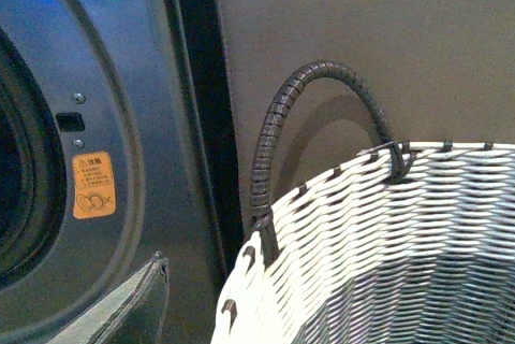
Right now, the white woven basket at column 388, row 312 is 37.1 cm from the gripper tips.
